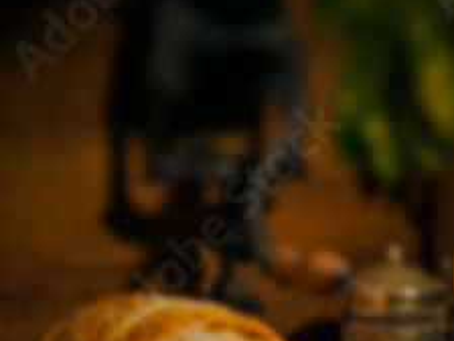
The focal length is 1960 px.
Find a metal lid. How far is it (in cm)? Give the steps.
Pixel: (396, 289)
Edges: (349, 287), (446, 291)
Size in the image = sqrt((446 - 349)^2 + (291 - 287)^2) = 97 px
Real size ≈ 7.0 cm
Distance from the camera = focal length * real size / size in the image = 1960 * 7.0 / 97 = 141.4 cm
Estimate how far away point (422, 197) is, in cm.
154.5
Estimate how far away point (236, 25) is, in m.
1.45
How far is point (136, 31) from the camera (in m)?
1.42
